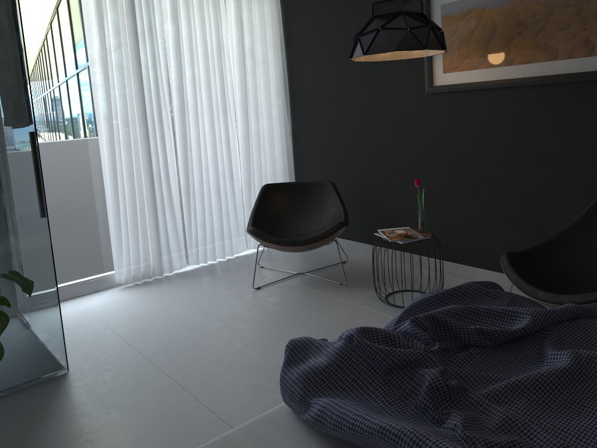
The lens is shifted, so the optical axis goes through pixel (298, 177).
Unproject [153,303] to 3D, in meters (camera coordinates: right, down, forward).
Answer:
(-1.03, 0.89, 3.64)

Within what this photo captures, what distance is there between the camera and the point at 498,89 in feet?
10.9

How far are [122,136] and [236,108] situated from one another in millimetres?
1053

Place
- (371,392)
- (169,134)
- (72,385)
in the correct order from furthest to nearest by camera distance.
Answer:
1. (169,134)
2. (72,385)
3. (371,392)

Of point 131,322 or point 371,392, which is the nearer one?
point 371,392

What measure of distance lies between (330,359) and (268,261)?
10.1ft

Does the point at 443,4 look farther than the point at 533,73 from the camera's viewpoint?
Yes

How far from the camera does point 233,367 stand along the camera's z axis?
8.67 feet

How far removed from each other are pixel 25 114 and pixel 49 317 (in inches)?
40.8

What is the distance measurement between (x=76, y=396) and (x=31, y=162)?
116 centimetres

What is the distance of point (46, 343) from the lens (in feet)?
8.68

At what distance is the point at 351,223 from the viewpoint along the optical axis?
14.9ft

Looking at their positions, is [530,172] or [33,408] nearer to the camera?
[33,408]

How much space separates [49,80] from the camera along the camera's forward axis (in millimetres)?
3733

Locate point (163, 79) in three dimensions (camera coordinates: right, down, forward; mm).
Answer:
(-1092, -801, 4168)

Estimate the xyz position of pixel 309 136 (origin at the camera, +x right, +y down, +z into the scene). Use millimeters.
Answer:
(101, -386, 4824)

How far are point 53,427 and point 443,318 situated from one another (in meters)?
1.77

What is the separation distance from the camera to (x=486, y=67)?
11.0 feet

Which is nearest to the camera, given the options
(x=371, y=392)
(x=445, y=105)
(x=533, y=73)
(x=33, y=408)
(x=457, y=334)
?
(x=371, y=392)

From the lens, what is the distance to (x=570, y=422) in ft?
3.99

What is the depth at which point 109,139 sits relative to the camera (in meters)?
3.90

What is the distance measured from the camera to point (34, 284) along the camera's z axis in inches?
102

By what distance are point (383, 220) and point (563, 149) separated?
5.12 feet
